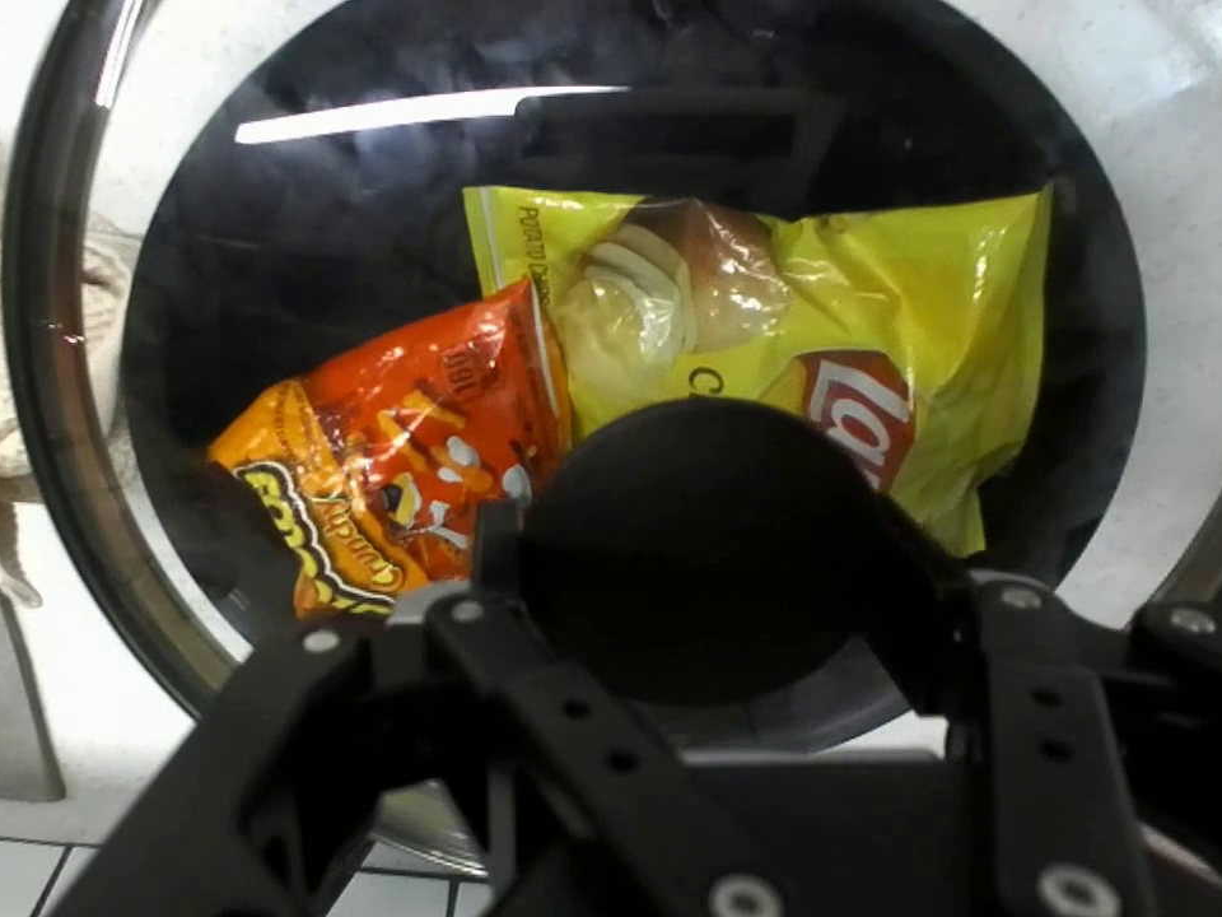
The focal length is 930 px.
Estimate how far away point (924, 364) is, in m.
0.238
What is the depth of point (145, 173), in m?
0.291
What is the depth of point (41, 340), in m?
0.200
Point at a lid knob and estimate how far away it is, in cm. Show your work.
Position in the image: (696, 540)
Edges: (610, 425), (797, 678)
Size in pixels = √((797 - 610)² + (678 - 425)²) = 315 px
Actual size ≈ 5.2 cm
Distance from the camera = focal length · actual size / size in pixels = 930 · 5.2 / 315 = 15.4 cm
